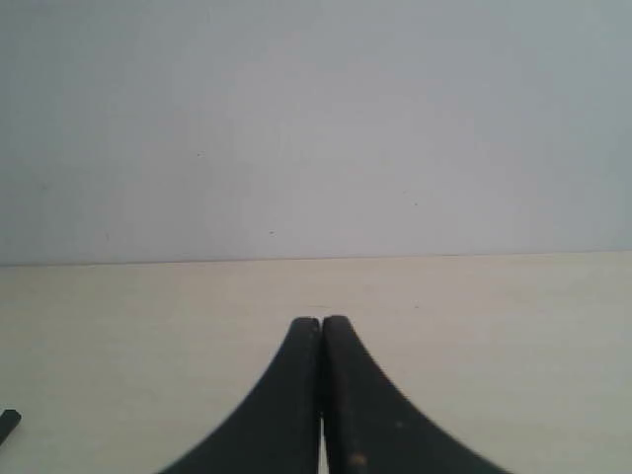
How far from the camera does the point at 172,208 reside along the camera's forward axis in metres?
0.68

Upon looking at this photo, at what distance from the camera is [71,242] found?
69.8 cm

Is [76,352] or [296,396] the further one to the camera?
[76,352]

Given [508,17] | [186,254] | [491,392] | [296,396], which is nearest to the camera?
[296,396]

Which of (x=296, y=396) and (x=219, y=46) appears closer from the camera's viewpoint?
(x=296, y=396)

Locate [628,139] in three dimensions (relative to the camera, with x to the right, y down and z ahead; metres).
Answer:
(0.408, -0.101, 0.639)

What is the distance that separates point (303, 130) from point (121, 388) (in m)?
0.37

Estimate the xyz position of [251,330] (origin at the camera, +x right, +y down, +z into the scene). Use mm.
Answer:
(-67, 120, 518)

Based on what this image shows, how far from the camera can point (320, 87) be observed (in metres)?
0.62

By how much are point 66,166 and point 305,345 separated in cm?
66.2

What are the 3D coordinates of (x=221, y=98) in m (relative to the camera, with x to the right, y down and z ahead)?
(-0.121, -0.155, 0.633)

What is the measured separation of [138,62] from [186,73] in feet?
0.20

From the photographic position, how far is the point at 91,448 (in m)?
0.36

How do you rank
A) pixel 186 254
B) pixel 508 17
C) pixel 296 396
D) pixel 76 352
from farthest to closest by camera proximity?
pixel 186 254, pixel 508 17, pixel 76 352, pixel 296 396

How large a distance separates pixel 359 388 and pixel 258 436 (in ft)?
0.07

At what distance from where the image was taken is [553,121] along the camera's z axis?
63.3cm

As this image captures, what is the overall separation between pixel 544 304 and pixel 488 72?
289 millimetres

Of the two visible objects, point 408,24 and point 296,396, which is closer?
point 296,396

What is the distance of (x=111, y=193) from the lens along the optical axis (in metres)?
0.67

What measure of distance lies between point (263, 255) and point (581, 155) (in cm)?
44.9

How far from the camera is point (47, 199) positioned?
0.68 meters

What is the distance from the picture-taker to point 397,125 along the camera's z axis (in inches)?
25.01

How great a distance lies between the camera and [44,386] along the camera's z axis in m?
0.43
